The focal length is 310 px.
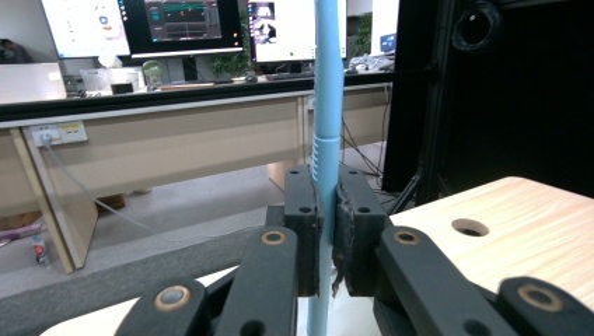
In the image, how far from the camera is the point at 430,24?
1.260m

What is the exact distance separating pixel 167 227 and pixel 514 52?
1.810 metres

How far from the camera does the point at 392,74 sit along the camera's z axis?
125.4cm

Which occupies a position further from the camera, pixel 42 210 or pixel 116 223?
pixel 116 223

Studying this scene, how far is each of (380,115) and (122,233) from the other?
1.633 metres

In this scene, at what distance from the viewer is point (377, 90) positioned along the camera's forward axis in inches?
69.85

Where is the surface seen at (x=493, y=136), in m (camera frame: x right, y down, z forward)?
(0.802, -0.131, 1.230)

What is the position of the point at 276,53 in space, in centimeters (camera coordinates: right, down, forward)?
(-12.0, -68.0, 180.0)

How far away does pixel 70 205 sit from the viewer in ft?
4.522

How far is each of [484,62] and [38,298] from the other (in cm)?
204.1

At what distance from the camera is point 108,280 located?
1.322 meters

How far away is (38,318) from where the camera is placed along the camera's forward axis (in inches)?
45.23

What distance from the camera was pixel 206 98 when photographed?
3.048ft

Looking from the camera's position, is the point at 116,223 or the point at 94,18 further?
the point at 94,18

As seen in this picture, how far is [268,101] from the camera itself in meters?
1.514

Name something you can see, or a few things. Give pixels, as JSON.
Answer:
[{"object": "light blue handle", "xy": [325, 126]}]

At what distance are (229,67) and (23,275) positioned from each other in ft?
8.852

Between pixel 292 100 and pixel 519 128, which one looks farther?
pixel 292 100
